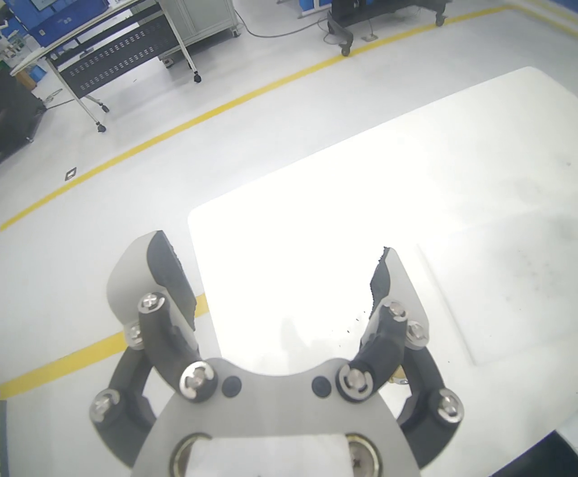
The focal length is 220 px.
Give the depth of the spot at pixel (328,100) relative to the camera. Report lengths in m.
It's roughly 1.516 m from the lens.

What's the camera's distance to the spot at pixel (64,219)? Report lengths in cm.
It's 159.4 cm away.

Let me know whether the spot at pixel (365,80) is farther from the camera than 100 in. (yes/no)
no

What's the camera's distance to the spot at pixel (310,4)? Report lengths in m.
2.028 m.

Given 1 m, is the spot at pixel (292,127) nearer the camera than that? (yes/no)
no

